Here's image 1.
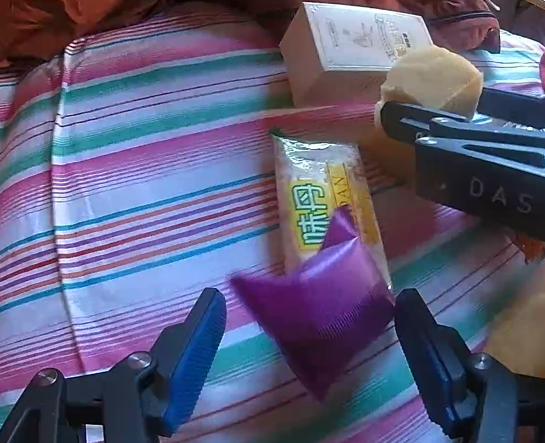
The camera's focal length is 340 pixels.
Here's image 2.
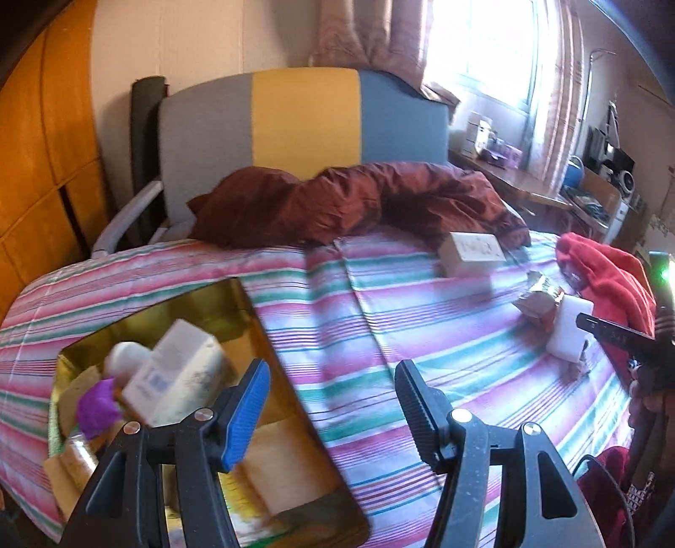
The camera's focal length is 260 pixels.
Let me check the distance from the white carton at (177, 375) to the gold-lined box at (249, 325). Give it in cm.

11.7

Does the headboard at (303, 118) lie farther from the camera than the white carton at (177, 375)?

yes

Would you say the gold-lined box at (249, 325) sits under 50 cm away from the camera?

yes

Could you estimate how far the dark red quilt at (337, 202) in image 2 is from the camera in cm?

35.5

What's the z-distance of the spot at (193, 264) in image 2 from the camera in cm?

36.8

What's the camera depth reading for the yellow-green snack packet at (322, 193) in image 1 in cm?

16.2

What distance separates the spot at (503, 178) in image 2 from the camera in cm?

82.4

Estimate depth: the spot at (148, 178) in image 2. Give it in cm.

78.8

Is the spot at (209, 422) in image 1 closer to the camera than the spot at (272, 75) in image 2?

yes

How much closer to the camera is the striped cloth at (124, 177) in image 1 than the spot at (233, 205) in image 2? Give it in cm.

20.1

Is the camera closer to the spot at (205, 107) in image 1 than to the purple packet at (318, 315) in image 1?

no

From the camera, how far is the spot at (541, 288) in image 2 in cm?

28.3

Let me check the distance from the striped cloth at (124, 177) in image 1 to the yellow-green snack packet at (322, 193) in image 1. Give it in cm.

10.5

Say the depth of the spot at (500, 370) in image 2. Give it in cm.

25.2

